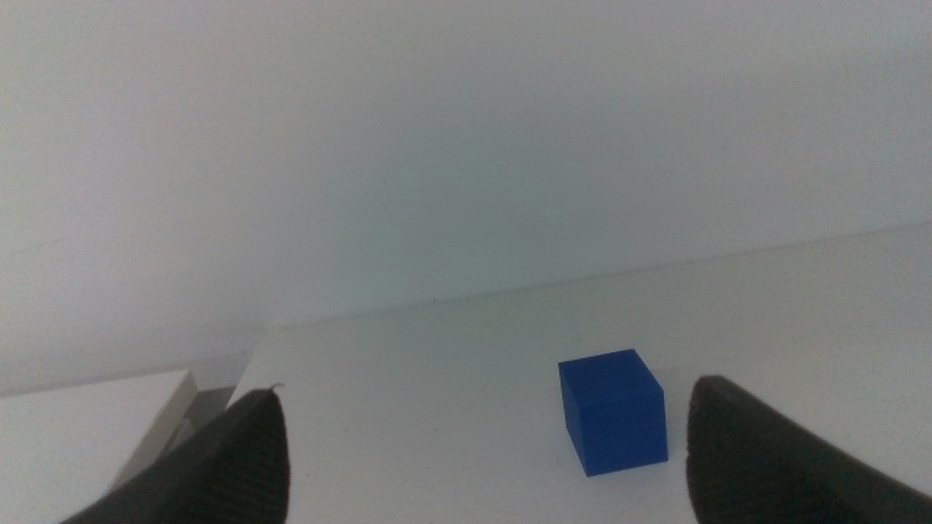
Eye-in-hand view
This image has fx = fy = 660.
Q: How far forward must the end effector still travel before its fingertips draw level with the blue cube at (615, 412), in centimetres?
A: around 21.9 cm
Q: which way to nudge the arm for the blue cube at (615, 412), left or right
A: right
